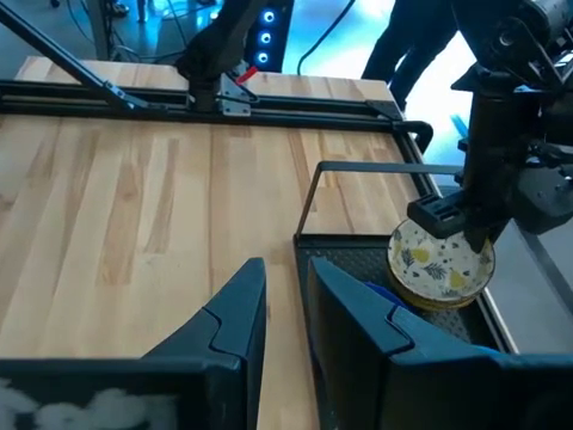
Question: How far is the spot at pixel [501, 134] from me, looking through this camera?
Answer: about 14.9 in

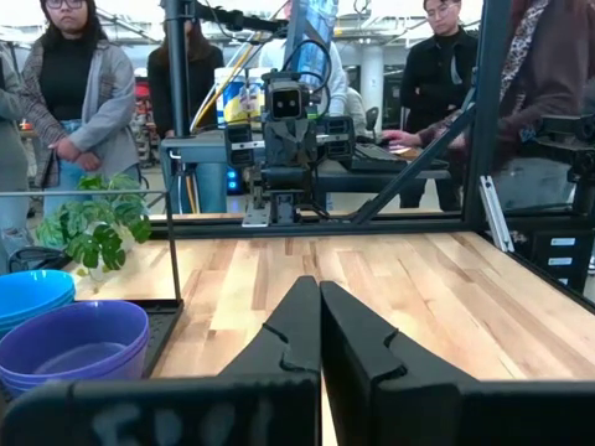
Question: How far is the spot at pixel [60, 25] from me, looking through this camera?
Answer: about 58.4 in

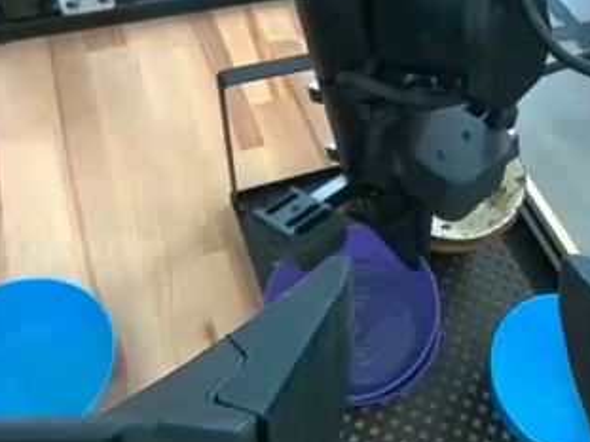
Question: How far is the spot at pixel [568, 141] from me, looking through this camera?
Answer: about 67.2 in

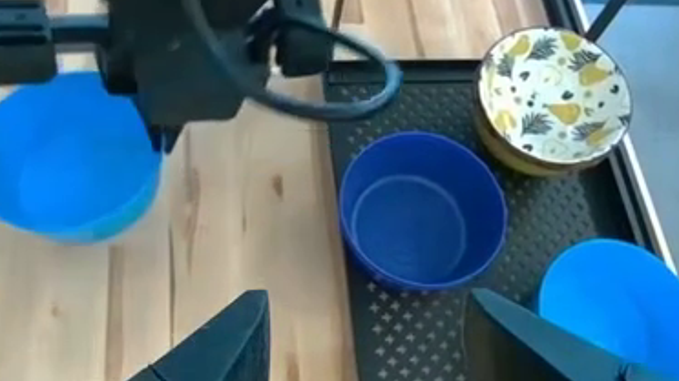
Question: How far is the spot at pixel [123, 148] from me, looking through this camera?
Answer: about 16.3 in

